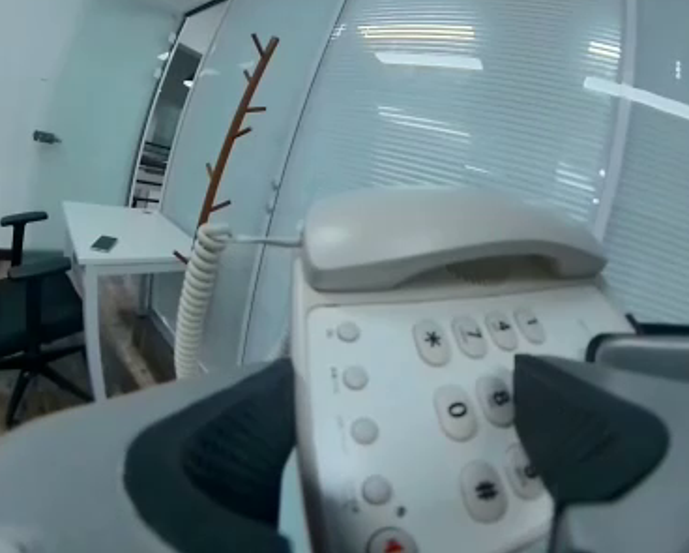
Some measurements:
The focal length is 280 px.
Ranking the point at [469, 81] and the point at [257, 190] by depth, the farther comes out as the point at [257, 190].
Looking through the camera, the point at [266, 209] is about 1.17 meters away.
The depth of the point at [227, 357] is 1.42 meters.
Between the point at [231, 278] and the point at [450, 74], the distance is 1.25 meters.
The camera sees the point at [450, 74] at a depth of 0.71 meters.
